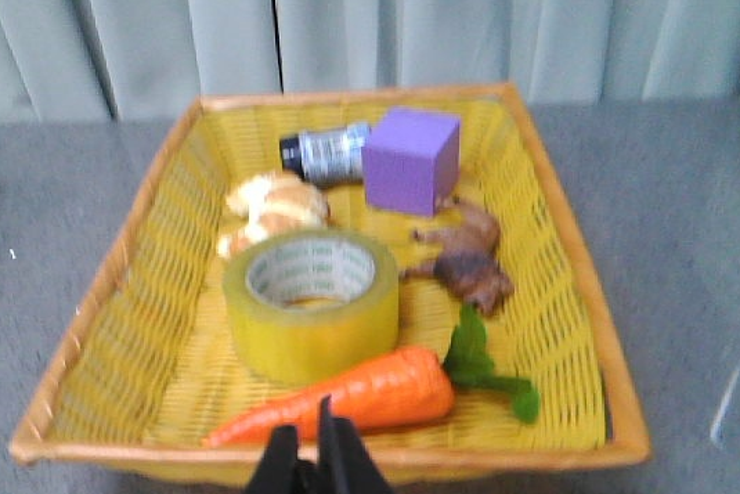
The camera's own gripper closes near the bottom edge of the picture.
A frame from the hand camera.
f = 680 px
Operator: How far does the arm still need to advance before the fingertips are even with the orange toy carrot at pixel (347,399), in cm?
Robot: 21.9 centimeters
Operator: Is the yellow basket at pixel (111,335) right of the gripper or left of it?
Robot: left
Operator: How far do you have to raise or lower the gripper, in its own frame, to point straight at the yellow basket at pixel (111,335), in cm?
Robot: 9.6 centimeters down
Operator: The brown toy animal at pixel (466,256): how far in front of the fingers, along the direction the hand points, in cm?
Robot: 33.4 centimeters
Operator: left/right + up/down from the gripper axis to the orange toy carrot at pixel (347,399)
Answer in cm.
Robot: 2.0 centimeters right; 11.1 centimeters down
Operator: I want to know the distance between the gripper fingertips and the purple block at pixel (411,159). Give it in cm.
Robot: 41.8 centimeters
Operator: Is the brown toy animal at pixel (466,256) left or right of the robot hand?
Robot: right
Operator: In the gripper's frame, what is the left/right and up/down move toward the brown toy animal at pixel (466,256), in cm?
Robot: 10.4 centimeters right; 6.8 centimeters down
